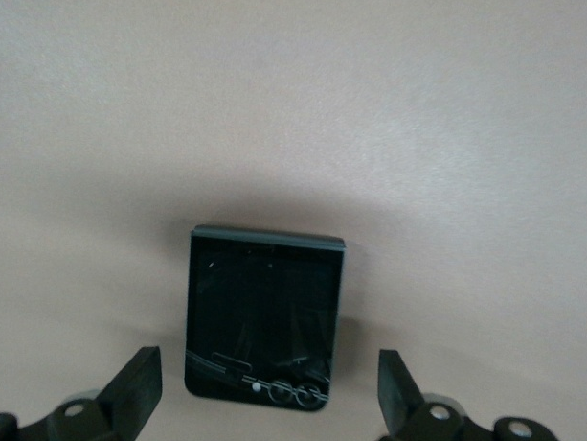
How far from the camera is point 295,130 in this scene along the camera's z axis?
18.1 centimetres

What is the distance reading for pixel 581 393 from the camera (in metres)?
0.179

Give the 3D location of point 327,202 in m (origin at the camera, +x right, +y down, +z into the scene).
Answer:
(0.017, -0.009, 0.182)

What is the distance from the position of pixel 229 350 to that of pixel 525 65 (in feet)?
0.628

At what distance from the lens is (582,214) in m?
0.172

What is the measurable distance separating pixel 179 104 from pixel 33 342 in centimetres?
15.2

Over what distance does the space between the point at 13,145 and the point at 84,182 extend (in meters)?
0.043

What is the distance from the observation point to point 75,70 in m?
0.188

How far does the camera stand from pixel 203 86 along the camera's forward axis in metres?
0.183

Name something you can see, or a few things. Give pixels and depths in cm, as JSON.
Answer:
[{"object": "small black phone", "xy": [265, 316], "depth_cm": 17.2}]

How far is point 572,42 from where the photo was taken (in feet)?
0.546

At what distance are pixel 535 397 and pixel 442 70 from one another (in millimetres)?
167

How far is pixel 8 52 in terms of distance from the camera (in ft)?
0.623

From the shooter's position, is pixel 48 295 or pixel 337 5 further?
pixel 48 295

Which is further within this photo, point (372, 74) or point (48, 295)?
point (48, 295)

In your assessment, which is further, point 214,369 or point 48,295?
point 48,295

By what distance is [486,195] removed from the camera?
0.175 m

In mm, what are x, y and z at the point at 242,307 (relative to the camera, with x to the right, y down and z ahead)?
(-24, 40, 172)
